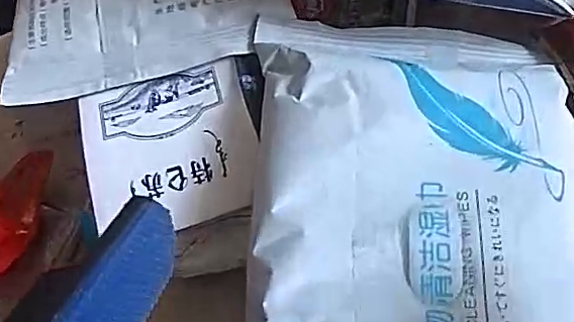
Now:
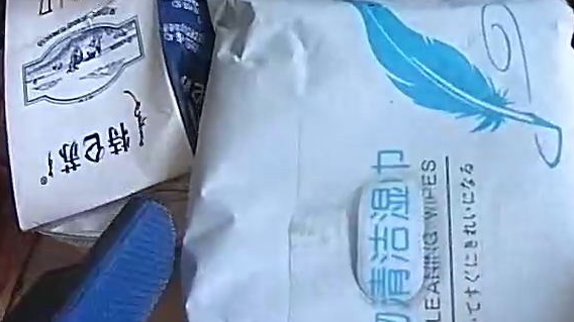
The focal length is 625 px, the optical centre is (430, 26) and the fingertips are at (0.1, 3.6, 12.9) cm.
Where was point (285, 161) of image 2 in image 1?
[346, 186]
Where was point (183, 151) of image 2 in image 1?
[258, 184]
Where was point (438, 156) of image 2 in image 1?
[469, 189]
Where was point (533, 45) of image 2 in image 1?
[539, 106]
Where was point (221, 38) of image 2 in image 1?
[275, 81]
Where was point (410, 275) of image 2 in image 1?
[452, 281]
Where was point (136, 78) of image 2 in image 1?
[216, 120]
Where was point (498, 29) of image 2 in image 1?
[512, 92]
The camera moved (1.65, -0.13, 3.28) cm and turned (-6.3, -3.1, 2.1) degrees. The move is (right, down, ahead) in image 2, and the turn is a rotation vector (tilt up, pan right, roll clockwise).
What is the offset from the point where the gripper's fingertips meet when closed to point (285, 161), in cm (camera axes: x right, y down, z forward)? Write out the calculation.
In image 1: (346, 186)
Lens distortion: small
With the camera's turn undone = (346, 186) rotated by (6.3, 3.1, -2.1) degrees = (386, 116)
Disparity in x = 386 - 285 = 101 px
Pixels from centre = 386 - 430 = -44 px
Depth = (focal length × move right - pixels from centre × move ahead) / disparity = (625 × 1.65 - (-44) × 3.28) / 101 = (1031.25 - (-144.32)) / 101 = 1175.57 / 101 = 11.6 cm
Right of the camera = (x - centre x) × depth / focal length = (285 - 430) × 11.6 / 625 = -2.7 cm
Down from the camera = (y - centre y) × depth / focal length = (161 - 26) × 11.6 / 625 = 2.5 cm
Offset = (right, down, depth) - fingertips = (-2.7, 2.5, 11.6) - (0.1, 3.6, 12.9) = (-2.8, -1.1, -1.3) cm
Between the fingers? maybe
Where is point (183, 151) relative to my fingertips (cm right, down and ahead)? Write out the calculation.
In image 1: (258, 184)
Lens distortion: noticeable, but triangulation still works here
With the camera's turn undone = (258, 184) rotated by (6.3, 3.1, -2.1) degrees = (302, 116)
Disparity in x = 302 - 183 = 119 px
Pixels from centre = 302 - 430 = -128 px
Depth = (focal length × move right - pixels from centre × move ahead) / disparity = (625 × 1.65 - (-128) × 3.28) / 119 = (1031.25 - (-419.84)) / 119 = 1451.09 / 119 = 12.2 cm
Right of the camera ≈ -5.2 cm
Down from the camera ≈ 2.6 cm
Offset = (right, down, depth) - fingertips = (-5.2, 2.6, 12.2) - (0.1, 3.6, 12.9) = (-5.3, -1.0, -0.7) cm
Between the fingers? no
